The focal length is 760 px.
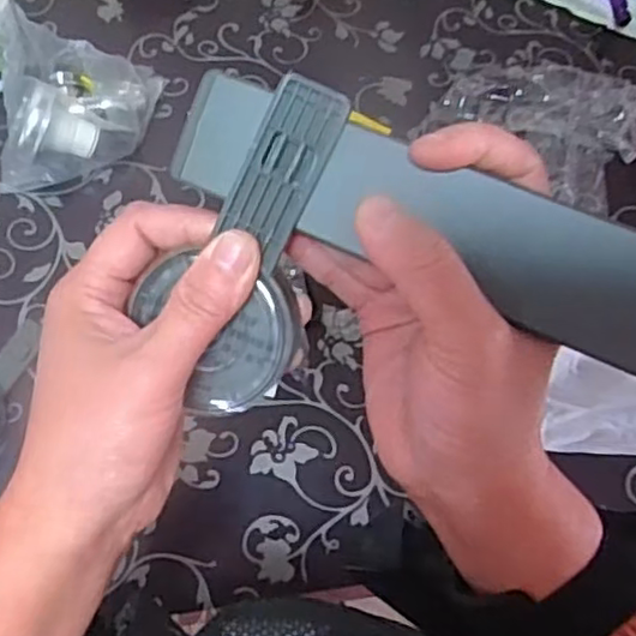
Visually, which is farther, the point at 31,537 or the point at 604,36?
the point at 604,36

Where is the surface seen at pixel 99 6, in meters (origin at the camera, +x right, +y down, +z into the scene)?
(-0.211, -0.300, 0.698)

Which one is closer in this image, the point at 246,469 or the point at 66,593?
the point at 66,593

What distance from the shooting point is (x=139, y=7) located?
0.705 meters

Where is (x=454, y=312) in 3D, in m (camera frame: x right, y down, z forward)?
(0.039, -0.002, 0.230)

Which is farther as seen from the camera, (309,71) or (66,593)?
(309,71)

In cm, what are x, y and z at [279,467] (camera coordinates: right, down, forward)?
(-3.2, 11.4, 58.1)

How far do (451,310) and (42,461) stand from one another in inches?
5.43

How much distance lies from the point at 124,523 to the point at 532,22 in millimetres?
676

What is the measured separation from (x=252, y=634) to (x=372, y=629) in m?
0.060

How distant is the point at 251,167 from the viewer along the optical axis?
0.811ft

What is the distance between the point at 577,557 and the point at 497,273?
9.5 centimetres

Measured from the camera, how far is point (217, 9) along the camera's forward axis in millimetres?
714

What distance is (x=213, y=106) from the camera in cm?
24.8

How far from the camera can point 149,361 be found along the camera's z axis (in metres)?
0.236

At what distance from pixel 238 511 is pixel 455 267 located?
0.392 metres

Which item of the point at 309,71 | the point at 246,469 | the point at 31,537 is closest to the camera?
the point at 31,537

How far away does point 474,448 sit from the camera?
0.786 feet

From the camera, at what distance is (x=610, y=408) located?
1.964 ft

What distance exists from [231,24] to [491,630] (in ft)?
1.948

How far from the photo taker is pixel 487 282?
0.243m

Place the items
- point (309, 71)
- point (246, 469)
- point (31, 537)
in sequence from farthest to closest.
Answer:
1. point (309, 71)
2. point (246, 469)
3. point (31, 537)

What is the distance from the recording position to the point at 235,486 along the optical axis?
577 mm
